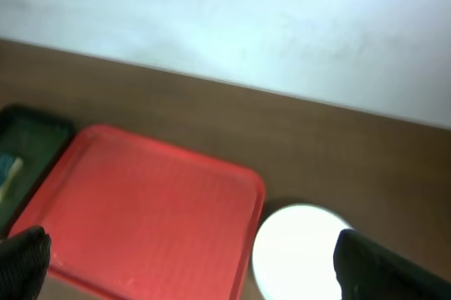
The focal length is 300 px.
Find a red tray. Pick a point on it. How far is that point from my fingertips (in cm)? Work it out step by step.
Where the fingertips would meet: at (189, 242), depth ≈ 9.5 cm
Red tray: at (144, 207), depth ≈ 56.6 cm
Forward = object depth - fingertip depth = 56.6 - 9.5 = 47.1 cm
Right of the fingertips ≈ -8.6 cm
Down from the fingertips ≈ 10.6 cm
Distance = sqrt(forward^2 + right^2 + down^2) = sqrt(47.1^2 + (-8.6)^2 + 10.6^2) = 49.0 cm
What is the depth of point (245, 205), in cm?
56.4
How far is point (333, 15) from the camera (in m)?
0.547
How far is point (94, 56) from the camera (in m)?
0.830
